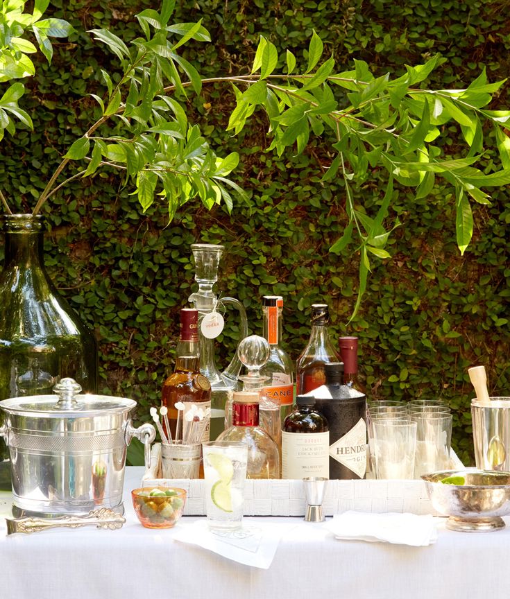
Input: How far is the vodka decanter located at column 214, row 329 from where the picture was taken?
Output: About 208.5 cm
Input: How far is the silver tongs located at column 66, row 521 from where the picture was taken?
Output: About 177.5 cm
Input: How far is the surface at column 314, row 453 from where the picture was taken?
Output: About 185.6 cm
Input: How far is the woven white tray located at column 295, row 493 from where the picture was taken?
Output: About 185.5 cm
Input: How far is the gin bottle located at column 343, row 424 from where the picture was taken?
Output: About 189.5 cm
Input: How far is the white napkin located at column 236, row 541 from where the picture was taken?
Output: About 173.7 cm
